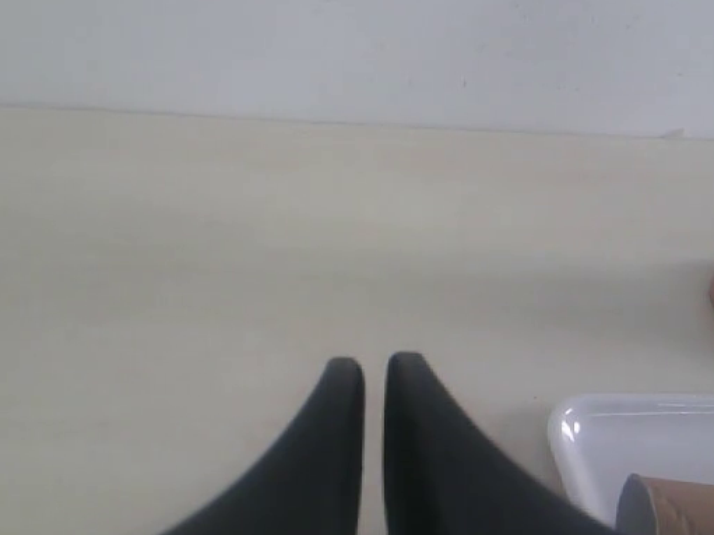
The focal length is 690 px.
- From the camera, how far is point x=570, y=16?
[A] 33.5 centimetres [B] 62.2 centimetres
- B
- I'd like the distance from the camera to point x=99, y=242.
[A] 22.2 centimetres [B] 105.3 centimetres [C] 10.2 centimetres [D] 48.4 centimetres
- D
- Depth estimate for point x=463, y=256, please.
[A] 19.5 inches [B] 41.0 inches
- A
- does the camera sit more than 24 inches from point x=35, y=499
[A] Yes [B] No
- B
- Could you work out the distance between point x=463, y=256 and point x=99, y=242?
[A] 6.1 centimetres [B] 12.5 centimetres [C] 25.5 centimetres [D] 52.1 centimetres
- C
